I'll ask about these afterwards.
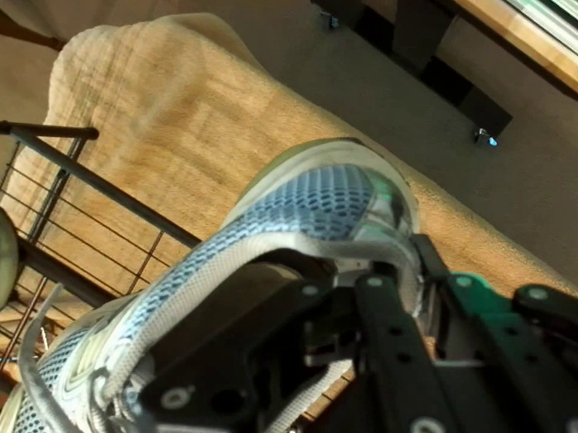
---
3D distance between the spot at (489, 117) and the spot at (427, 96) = 0.2 m
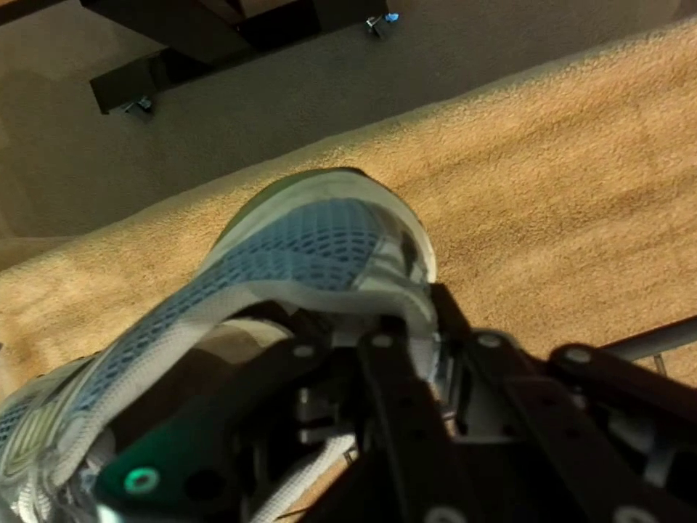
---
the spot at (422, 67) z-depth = 1.2 m
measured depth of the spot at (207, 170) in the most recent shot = 1.2 m
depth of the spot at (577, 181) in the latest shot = 0.5 m
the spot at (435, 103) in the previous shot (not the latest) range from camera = 1.3 m
